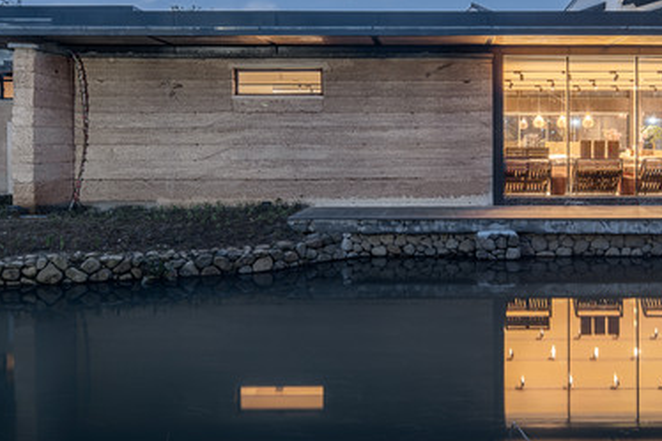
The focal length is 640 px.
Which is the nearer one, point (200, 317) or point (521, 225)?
point (200, 317)

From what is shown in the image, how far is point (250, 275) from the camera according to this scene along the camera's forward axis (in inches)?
344

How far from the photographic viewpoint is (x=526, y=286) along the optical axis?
7967mm

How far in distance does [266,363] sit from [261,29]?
6.28 meters

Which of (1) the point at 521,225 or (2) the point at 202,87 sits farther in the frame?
(2) the point at 202,87

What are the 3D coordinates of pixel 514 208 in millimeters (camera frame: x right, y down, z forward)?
(3145, -251, 11102)

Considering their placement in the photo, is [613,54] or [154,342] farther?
[613,54]

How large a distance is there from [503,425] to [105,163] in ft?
30.6

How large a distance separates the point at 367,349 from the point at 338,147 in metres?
6.37

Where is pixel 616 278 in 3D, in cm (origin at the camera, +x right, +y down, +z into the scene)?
(364, 71, 834)

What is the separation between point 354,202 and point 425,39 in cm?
313

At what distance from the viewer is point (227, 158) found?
11.6m

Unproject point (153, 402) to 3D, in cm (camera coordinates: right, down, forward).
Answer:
(-125, 126, 467)

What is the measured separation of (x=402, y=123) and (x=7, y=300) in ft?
22.7

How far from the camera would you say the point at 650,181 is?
11.5m

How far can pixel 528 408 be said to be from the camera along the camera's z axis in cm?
446

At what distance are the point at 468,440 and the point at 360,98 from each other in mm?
8289

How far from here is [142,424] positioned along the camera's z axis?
14.2ft

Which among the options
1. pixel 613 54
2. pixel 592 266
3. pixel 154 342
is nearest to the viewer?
pixel 154 342

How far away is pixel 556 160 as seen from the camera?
1201 cm

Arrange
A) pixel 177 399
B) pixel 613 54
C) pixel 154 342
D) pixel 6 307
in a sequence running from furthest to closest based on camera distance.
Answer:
pixel 613 54
pixel 6 307
pixel 154 342
pixel 177 399

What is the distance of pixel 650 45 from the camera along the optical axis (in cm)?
1112

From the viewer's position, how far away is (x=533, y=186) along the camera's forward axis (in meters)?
12.0
